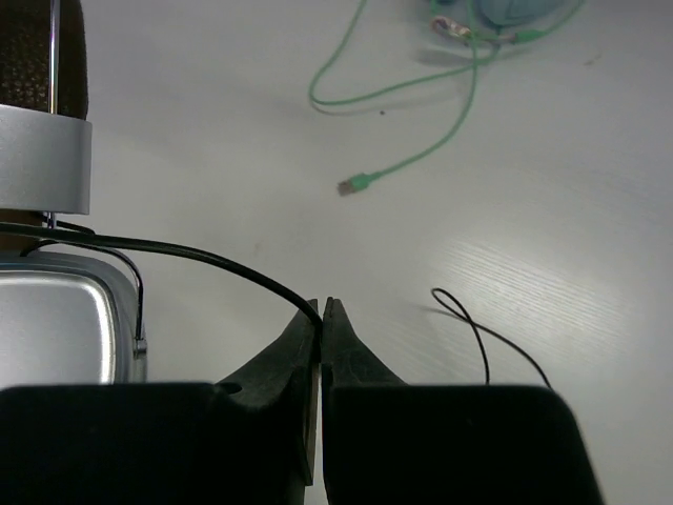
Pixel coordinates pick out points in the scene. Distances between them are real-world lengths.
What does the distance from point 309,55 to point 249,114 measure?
3.78 inches

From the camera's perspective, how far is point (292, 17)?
0.483 metres

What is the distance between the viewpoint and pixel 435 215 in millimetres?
391

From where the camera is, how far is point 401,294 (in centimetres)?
37.5

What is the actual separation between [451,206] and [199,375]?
0.282 metres

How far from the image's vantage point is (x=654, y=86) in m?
0.394

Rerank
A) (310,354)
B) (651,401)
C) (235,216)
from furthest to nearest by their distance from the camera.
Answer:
(235,216) → (651,401) → (310,354)

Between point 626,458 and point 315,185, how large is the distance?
0.346 meters

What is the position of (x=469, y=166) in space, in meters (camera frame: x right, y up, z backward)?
(0.126, 0.085, -0.399)

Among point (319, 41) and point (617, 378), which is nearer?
point (617, 378)

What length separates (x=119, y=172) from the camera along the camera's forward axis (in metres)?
0.458

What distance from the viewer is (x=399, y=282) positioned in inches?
14.90

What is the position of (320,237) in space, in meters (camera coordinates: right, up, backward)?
(-0.018, 0.018, -0.402)

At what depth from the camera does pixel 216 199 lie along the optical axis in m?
0.431

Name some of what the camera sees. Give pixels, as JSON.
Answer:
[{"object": "earcup", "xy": [47, 316]}, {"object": "thin dark cable", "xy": [210, 256]}]

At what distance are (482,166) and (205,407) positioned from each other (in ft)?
1.330

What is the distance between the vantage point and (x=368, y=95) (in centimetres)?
43.8

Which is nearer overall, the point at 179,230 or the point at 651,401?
the point at 651,401
